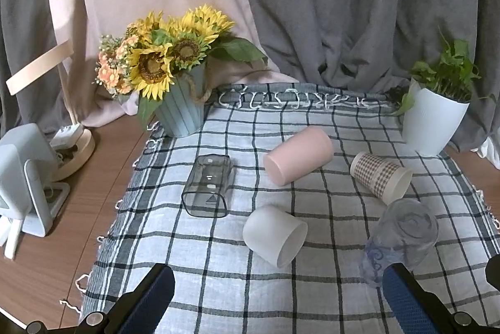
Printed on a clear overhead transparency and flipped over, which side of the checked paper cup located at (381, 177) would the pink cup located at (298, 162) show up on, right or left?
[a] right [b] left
[a]
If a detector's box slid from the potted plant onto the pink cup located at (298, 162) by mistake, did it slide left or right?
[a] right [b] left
[b]
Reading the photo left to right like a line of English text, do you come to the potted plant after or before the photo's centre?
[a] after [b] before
[a]
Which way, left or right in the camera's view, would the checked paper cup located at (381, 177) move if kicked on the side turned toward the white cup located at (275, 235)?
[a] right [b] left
[a]
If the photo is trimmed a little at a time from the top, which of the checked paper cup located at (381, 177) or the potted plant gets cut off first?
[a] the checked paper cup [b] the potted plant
[b]
